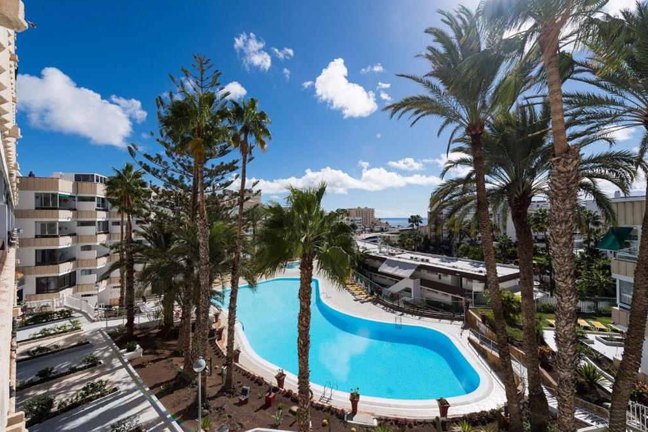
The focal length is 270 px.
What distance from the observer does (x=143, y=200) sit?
737 inches

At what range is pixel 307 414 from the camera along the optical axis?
262 inches

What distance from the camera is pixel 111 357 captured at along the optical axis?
12.4 metres

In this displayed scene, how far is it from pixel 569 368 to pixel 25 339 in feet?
72.7

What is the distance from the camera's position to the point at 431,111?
8644mm

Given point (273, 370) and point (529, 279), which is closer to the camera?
point (529, 279)

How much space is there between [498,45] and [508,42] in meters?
0.21

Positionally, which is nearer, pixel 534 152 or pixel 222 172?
pixel 534 152

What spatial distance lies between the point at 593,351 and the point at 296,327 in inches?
631

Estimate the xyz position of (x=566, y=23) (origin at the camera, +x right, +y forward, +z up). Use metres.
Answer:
(4.77, 5.36, 3.79)

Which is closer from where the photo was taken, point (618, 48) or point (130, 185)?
point (618, 48)

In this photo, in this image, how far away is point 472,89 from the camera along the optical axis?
7.70 meters

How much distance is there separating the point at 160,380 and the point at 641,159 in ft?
58.7

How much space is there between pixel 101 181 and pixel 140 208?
75.1 ft

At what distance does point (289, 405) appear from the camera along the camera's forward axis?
9.57m

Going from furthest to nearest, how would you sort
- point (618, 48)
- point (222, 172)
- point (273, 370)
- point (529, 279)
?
point (222, 172), point (273, 370), point (529, 279), point (618, 48)

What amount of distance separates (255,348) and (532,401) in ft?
44.4

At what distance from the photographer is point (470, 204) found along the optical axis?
10.9 meters

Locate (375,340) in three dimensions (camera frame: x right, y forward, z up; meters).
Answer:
(3.28, 17.18, -7.91)

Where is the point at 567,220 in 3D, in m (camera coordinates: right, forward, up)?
(4.63, 5.18, -0.10)

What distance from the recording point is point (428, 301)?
22011 mm

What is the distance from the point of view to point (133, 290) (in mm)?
14313

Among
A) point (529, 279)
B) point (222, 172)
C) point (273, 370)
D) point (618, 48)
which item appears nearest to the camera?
point (618, 48)
